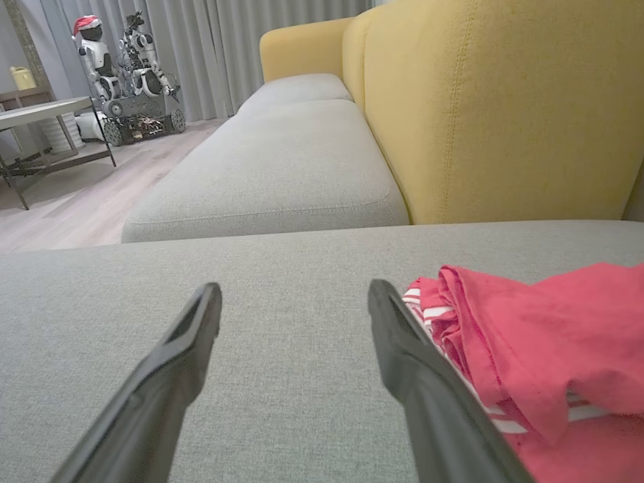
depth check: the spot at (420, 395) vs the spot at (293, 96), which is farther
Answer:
spot at (293, 96)
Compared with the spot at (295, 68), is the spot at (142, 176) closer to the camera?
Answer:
Yes
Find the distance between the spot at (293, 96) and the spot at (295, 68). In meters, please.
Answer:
1.11
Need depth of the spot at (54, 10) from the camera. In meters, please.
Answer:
3.28
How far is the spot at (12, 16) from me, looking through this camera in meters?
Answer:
2.67
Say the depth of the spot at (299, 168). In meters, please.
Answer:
0.75
